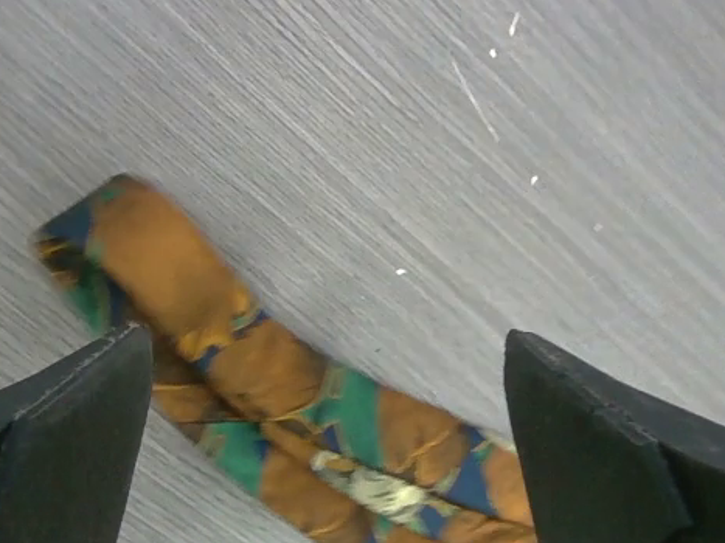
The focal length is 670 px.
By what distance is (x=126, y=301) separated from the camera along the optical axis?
221 mm

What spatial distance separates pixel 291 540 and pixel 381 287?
0.322ft

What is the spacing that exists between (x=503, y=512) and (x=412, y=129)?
0.154 m

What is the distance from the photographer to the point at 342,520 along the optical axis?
0.244 m

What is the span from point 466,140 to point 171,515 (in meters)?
0.181

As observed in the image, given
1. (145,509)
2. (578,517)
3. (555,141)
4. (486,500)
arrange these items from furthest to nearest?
1. (555,141)
2. (486,500)
3. (145,509)
4. (578,517)

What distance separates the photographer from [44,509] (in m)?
0.096

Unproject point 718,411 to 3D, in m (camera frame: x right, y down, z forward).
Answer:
(0.161, 0.064, 0.310)

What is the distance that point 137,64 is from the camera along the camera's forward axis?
23.3cm

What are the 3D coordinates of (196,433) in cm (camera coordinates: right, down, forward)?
(-5.7, 5.6, 22.9)

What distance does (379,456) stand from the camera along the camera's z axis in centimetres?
24.9

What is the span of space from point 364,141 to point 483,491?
0.143 m

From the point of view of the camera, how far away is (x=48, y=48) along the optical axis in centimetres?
22.4

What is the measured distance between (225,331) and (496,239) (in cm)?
11.7

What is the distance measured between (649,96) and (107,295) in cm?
25.0

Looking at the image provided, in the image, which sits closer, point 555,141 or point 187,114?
point 187,114

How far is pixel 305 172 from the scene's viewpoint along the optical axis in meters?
0.252

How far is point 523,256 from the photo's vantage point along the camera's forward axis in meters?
0.281

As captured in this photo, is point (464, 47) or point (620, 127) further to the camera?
point (620, 127)

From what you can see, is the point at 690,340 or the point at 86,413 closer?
the point at 86,413

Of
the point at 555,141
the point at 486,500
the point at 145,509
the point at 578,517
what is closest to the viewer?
the point at 578,517

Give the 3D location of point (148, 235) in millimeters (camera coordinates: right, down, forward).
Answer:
(-71, -12, 220)

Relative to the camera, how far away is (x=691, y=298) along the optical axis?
0.310m
